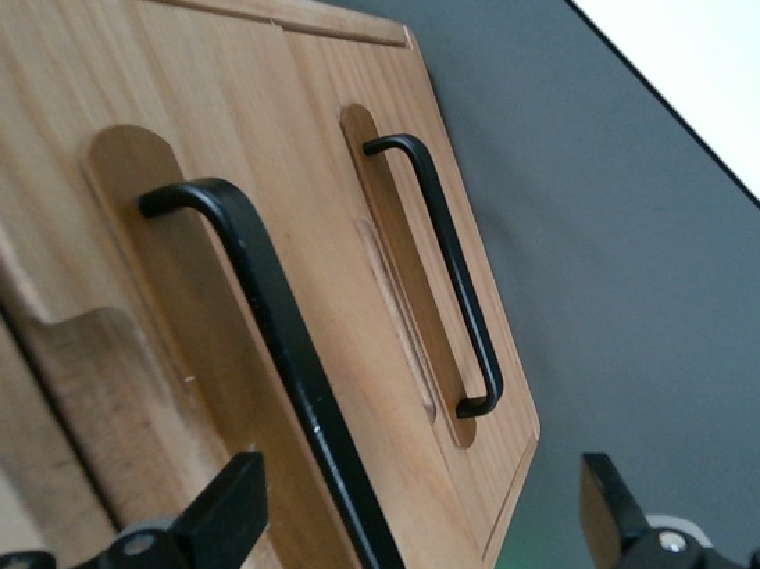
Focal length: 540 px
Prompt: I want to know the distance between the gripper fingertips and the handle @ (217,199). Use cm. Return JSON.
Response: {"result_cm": 9.3}

